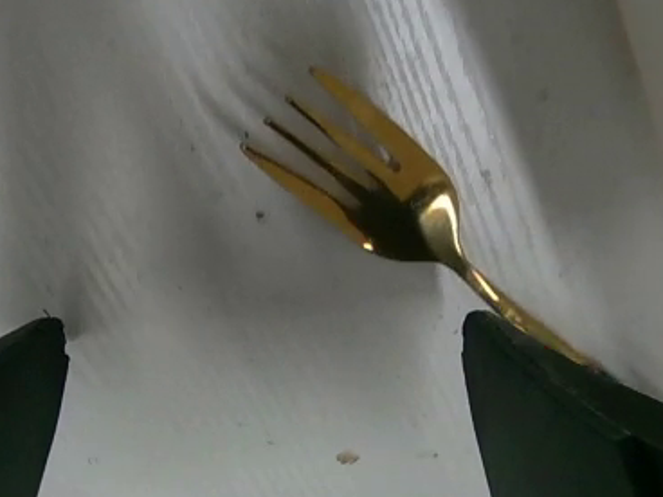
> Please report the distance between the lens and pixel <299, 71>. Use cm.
13.6
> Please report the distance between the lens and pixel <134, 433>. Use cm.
16.7
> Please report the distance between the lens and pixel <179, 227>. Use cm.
14.6
